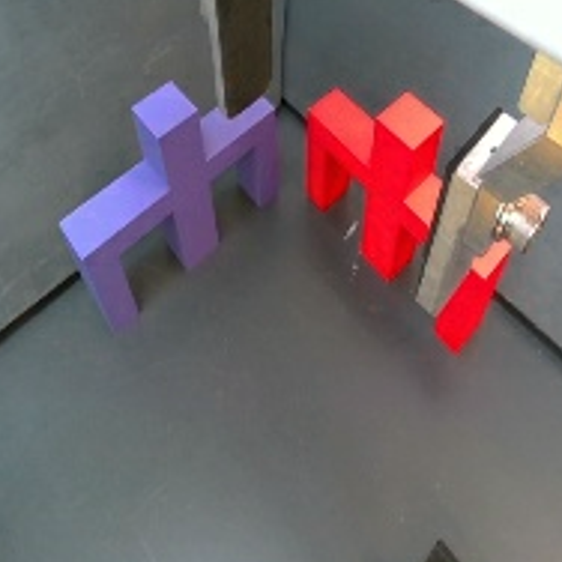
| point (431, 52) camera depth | 36.2 cm |
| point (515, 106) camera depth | 32.6 cm |
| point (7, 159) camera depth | 32.9 cm |
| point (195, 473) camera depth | 29.2 cm |
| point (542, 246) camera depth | 31.9 cm |
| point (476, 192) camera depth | 11.0 cm |
